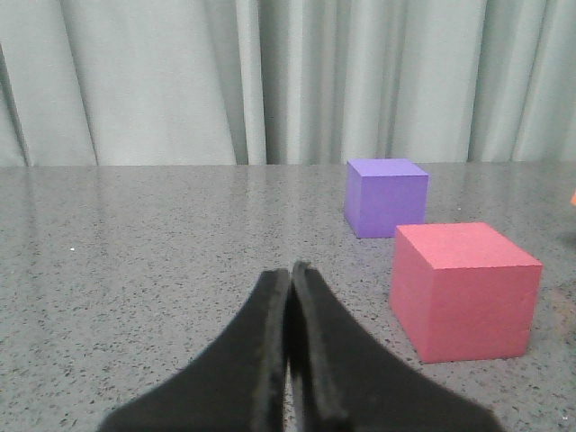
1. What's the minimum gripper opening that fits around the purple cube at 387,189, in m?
0.077 m
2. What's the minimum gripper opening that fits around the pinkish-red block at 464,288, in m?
0.087 m
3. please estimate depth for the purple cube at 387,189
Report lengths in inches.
15.3 in
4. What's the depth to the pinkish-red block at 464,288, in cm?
23.3 cm
